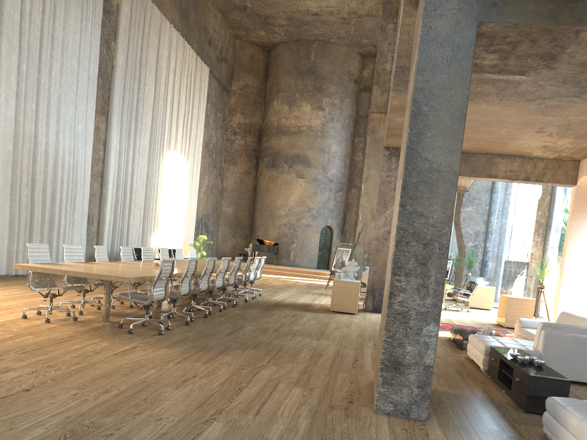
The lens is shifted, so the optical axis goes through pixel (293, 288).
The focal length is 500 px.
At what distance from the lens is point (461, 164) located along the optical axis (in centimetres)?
1139

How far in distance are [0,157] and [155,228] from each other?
25.9 ft

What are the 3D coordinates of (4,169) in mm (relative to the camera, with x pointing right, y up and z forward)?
(-6104, 2502, 10654)

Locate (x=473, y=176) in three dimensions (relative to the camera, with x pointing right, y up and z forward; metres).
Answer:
(4.06, 2.51, 11.37)

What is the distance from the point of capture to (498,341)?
6.74 meters

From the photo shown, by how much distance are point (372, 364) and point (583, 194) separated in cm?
785

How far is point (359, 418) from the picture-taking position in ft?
13.6

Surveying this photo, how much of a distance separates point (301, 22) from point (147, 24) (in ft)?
31.0

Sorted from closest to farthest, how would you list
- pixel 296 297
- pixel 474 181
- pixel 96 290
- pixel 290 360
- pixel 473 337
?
1. pixel 290 360
2. pixel 473 337
3. pixel 96 290
4. pixel 296 297
5. pixel 474 181

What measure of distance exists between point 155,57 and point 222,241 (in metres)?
11.1

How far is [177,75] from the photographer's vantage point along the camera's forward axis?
18732mm

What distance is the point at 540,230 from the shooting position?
15.3 metres

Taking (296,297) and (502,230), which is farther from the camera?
(502,230)

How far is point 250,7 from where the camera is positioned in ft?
72.3

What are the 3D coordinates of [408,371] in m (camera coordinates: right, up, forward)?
(0.97, -0.70, 4.25)

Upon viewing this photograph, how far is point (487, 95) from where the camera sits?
7.42 metres

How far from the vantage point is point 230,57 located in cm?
2516

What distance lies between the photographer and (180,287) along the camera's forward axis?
24.5 ft

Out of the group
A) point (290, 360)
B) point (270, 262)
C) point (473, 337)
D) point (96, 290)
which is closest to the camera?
point (290, 360)

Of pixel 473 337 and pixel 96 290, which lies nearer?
pixel 473 337

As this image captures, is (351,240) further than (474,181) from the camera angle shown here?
Yes

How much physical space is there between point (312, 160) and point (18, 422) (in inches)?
917

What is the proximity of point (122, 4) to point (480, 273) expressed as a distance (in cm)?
1413
